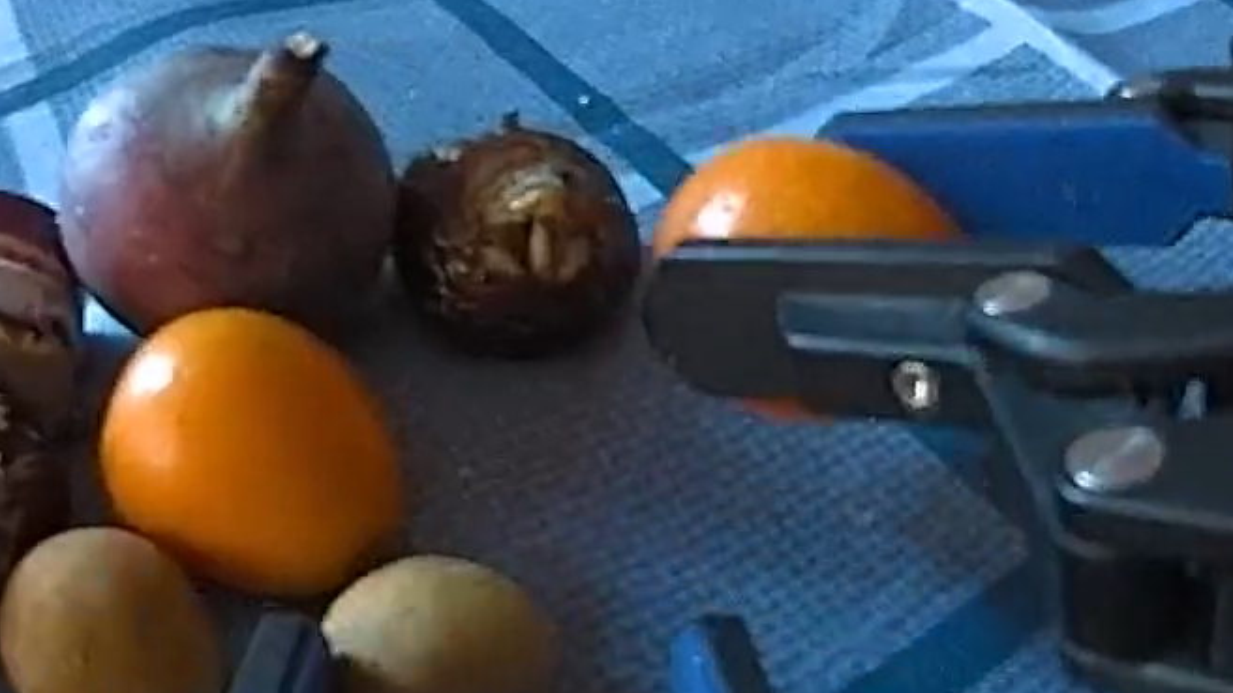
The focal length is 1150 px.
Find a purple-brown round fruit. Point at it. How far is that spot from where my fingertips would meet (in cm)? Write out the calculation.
Where the fingertips would meet: pixel (498, 658), depth ≈ 13.1 cm
Purple-brown round fruit: pixel (229, 207), depth ≈ 15.0 cm
Ahead = object depth - fingertip depth = 15.0 - 13.1 = 1.9 cm
Right of the fingertips ≈ -3.6 cm
Down from the fingertips ≈ -5.5 cm
Total distance = √(ahead² + right² + down²) = √(1.9² + (-3.6)² + (-5.5)²) = 6.8 cm
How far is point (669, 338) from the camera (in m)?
0.127
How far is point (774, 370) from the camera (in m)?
0.118
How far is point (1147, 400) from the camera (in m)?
0.075
